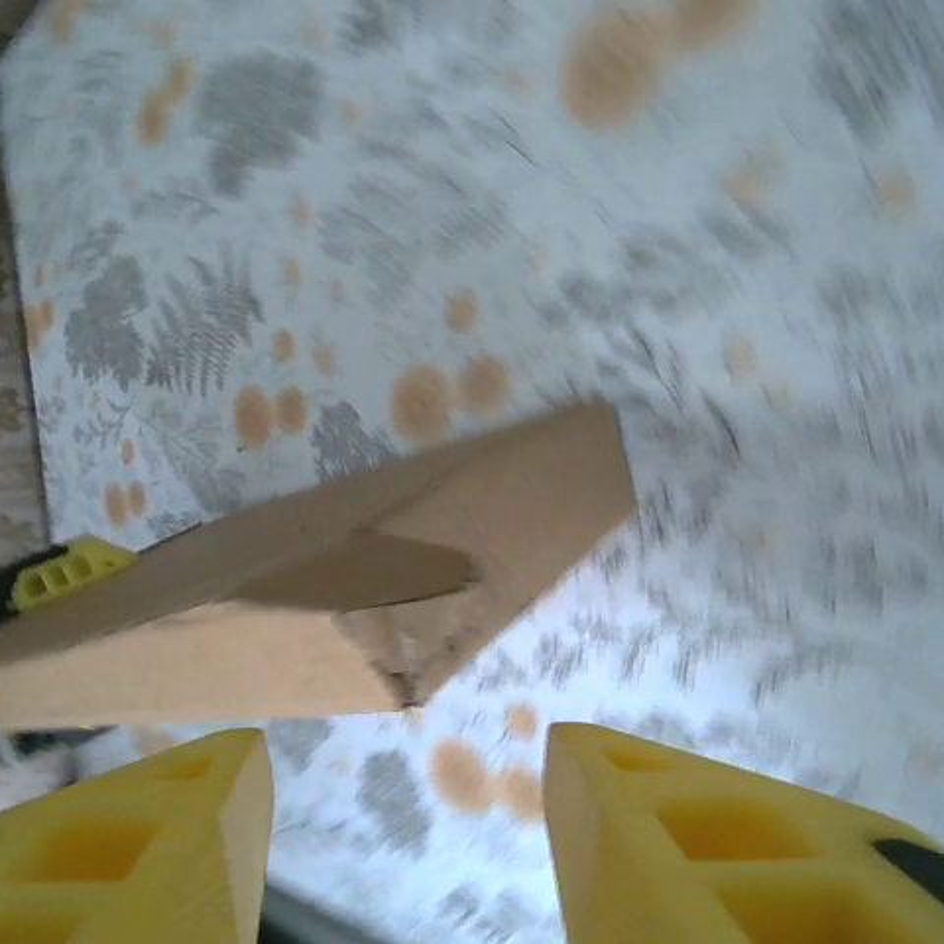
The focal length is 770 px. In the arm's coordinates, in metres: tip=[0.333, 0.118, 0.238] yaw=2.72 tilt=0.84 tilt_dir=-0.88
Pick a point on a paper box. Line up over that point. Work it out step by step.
Paper box: at (335, 592)
Spot straight below the gripper: (886, 519)
Offset right in the picture ~ -0.072 m
Offset up in the picture ~ -0.001 m
Picture right, in the arm's axes = (cos(yaw), sin(yaw)) = (cos(2.72), sin(2.72)) = (-0.912, 0.409)
Picture up, in the arm's axes = (-sin(yaw), cos(yaw)) = (-0.409, -0.912)
Move = offset right * picture right + offset up * picture up = -0.072 * (-0.912, 0.409) + (-0.001) * (-0.409, -0.912) = (0.066, -0.029) m
New position = tip + move = (0.333, 0.118) + (0.066, -0.029) = (0.399, 0.089) m
Length of the move = sqrt(0.066**2 + (-0.029)**2) = 0.072 m
Lined up before moving (within 0.02 m)? 0.072 >= 0.02, so no
